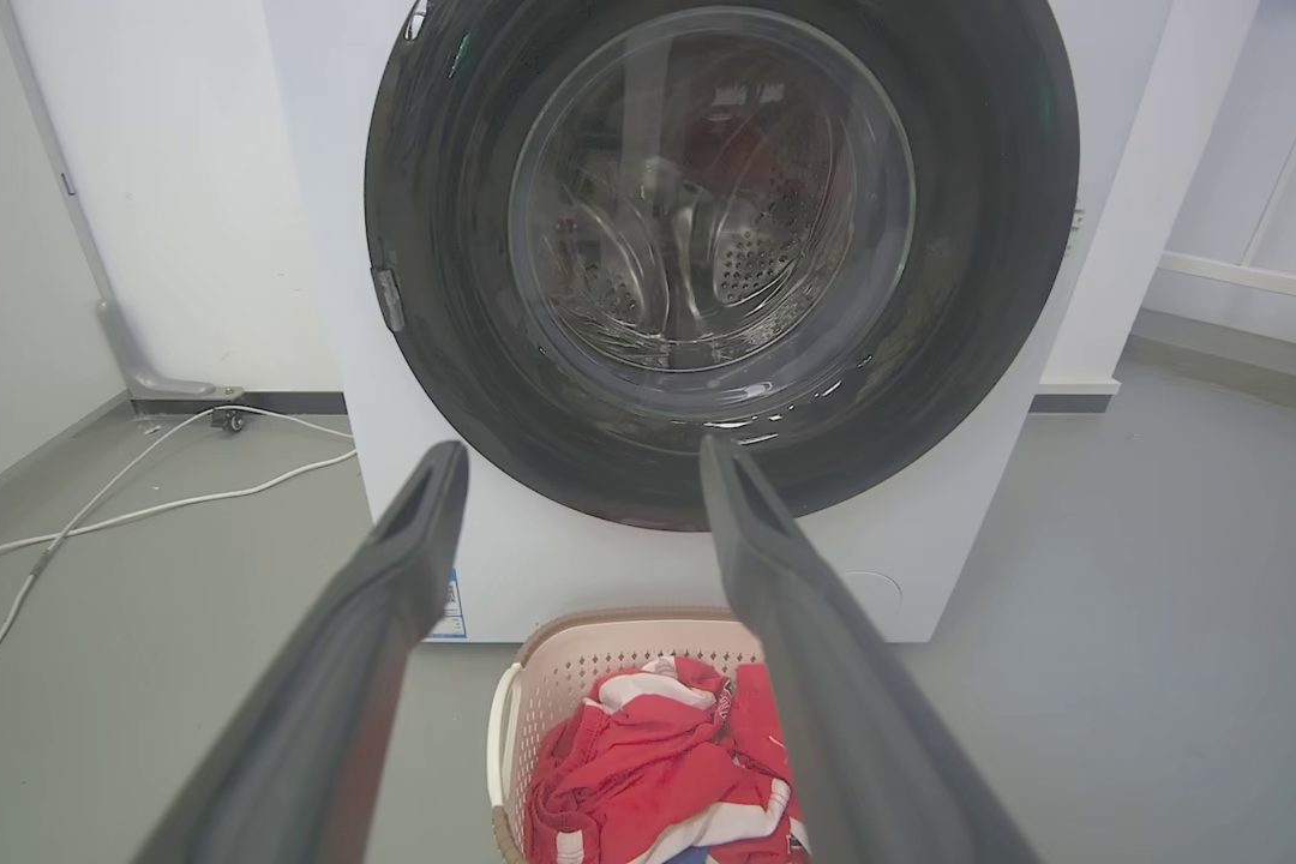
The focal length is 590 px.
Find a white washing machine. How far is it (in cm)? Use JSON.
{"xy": [693, 217], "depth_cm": 48.4}
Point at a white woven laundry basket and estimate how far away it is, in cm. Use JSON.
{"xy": [597, 643], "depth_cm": 56.4}
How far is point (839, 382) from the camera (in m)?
0.486
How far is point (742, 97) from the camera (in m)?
0.424
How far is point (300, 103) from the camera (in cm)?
40.0
